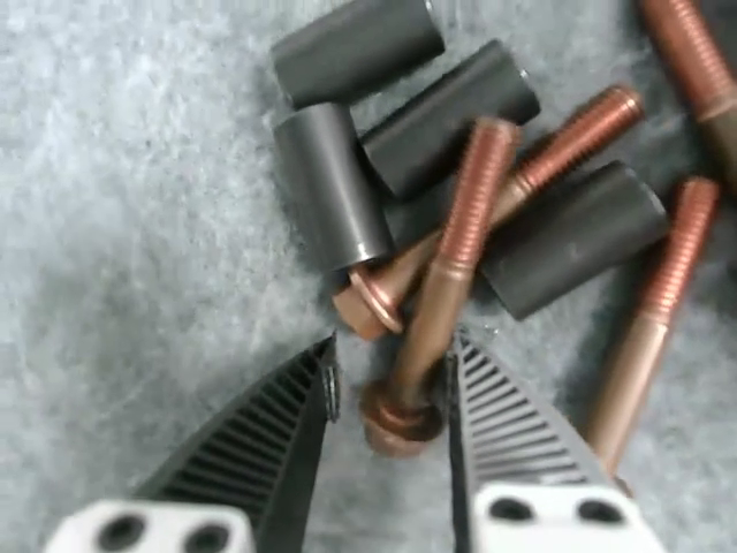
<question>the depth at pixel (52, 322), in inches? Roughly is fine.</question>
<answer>6</answer>
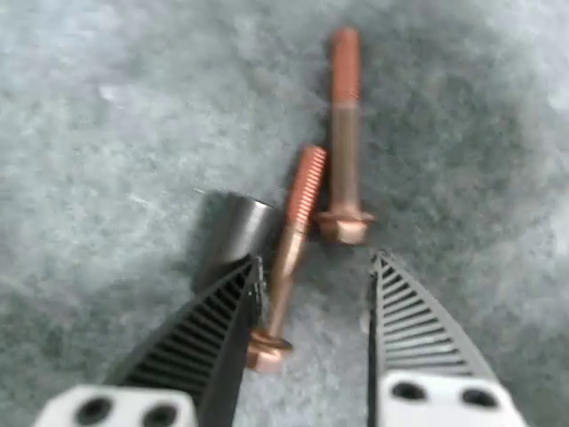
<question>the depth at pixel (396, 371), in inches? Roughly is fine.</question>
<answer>3</answer>
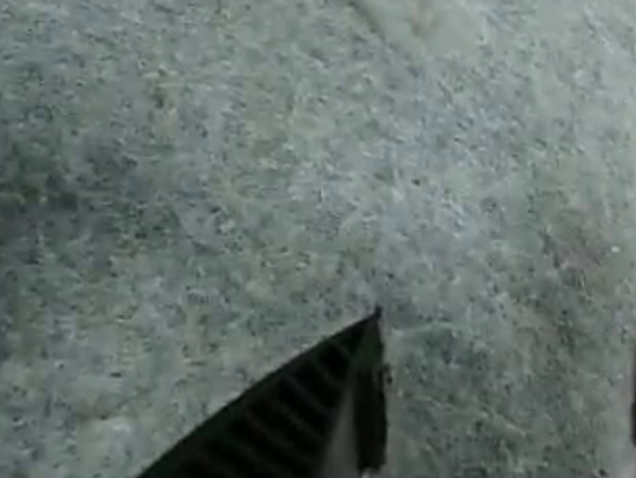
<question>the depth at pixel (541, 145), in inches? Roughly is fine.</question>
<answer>12</answer>
